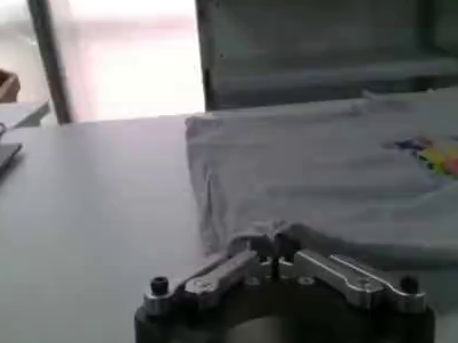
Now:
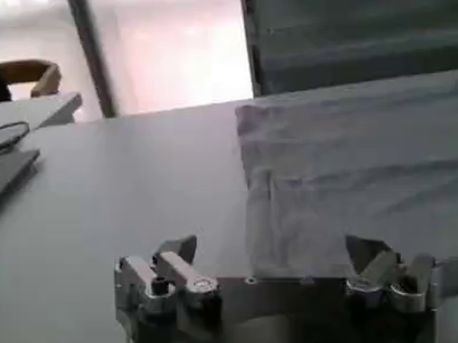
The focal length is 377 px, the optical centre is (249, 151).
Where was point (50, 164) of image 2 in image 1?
[28, 159]
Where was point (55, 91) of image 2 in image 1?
[14, 99]
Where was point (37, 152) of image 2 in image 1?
[19, 145]
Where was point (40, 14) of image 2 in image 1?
out of view
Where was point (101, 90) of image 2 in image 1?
[58, 102]
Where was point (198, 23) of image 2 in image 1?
[157, 45]
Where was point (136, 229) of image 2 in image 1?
[106, 198]
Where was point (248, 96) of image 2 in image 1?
[201, 111]
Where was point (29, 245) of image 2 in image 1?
[23, 208]
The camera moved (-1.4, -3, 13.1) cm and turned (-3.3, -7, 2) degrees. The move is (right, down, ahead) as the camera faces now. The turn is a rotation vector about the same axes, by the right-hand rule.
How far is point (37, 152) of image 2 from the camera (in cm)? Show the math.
In image 1: (19, 145)
Lens distortion: small
Corrected for the turn = (19, 145) rotated by (3.3, 7, -2) degrees = (77, 131)
Disparity in x = 77 - 37 = 40 px
Pixels from centre = 77 - 249 = -172 px
Depth = (focal length · move right - pixels from centre · move ahead) / disparity = (377 · (-1.4) - (-172) · 13.1) / 40 = (-527.8 - (-2253.2)) / 40 = 1725.4 / 40 = 43.1 cm
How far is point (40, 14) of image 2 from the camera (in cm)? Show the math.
In image 1: out of view, so can't triangulate
Estimated depth ≈ 159.7 cm
